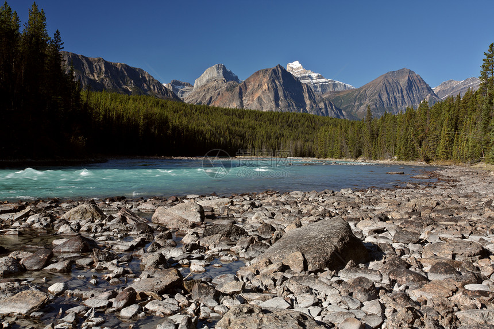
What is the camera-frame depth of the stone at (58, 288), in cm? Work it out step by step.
Edge pixels: (48, 291), (66, 284)
Physical size parallel to the image plane: about 32.5 cm
Apparent size = sqrt((66 - 48)^2 + (291 - 284)^2) = 19 px
Focal length: about 270 px
Distance = focal length * physical size / apparent size = 270 * 32.5 / 19 = 461.8 cm
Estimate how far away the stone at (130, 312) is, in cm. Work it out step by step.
Edge pixels: (120, 316), (141, 307)
Physical size parallel to the image plane: about 33.1 cm
Apparent size = sqrt((141 - 120)^2 + (316 - 307)^2) = 23 px
Distance = focal length * physical size / apparent size = 270 * 33.1 / 23 = 388.6 cm
